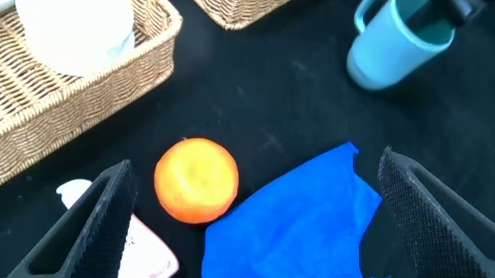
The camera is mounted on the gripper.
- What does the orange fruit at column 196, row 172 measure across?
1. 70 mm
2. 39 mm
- 1
